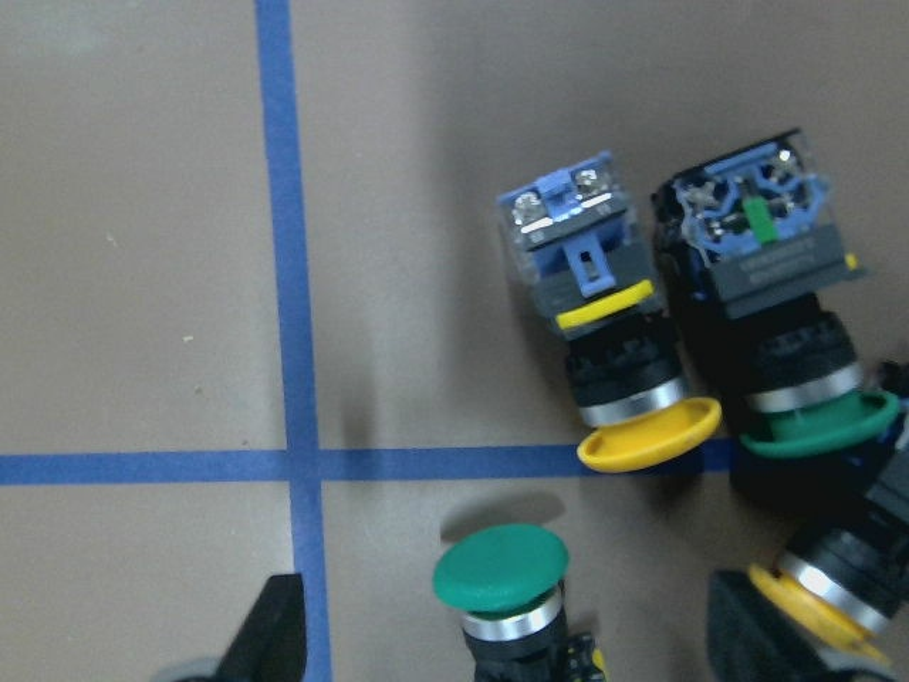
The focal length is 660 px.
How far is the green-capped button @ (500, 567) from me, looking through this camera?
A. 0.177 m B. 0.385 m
A. 0.177 m
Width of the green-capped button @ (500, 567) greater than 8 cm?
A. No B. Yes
A. No
